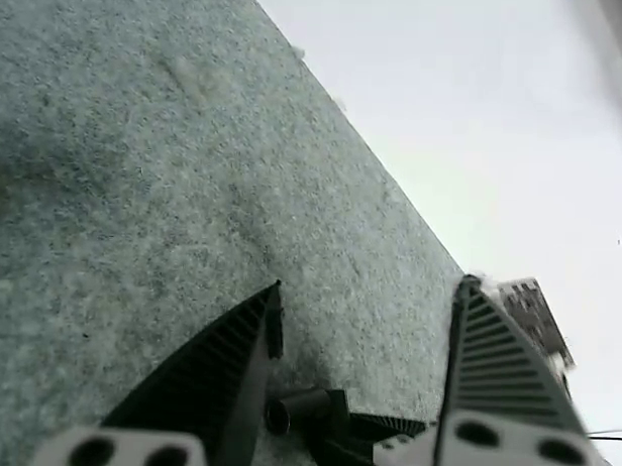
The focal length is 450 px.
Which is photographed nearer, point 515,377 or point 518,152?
point 515,377

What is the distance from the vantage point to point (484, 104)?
40.6 cm

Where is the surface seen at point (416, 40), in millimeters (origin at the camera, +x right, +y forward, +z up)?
(89, 387, 163)

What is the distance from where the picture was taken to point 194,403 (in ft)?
0.287

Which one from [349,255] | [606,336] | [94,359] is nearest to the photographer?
[94,359]

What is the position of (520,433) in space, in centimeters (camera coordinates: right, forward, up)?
(3.4, 7.4, -3.3)

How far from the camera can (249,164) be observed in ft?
0.931

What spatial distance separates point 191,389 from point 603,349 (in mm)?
589

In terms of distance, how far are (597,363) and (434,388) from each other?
0.320 m

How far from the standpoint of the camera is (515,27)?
0.368 meters

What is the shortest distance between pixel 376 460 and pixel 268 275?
0.363 feet

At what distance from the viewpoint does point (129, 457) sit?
2.81 inches

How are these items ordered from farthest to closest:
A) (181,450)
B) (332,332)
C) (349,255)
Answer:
1. (349,255)
2. (332,332)
3. (181,450)

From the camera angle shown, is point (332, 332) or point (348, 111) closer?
point (332, 332)

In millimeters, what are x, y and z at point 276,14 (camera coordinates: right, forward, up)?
(-30, 392, 188)

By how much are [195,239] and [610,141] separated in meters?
0.377

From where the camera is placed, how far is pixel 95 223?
0.186m

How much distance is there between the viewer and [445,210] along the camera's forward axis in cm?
47.2

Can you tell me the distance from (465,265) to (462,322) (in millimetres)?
421

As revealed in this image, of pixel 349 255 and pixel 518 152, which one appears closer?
pixel 349 255

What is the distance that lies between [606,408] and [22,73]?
713mm

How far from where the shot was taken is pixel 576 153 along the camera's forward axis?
416 mm

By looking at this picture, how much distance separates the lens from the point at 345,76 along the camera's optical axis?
41.1cm
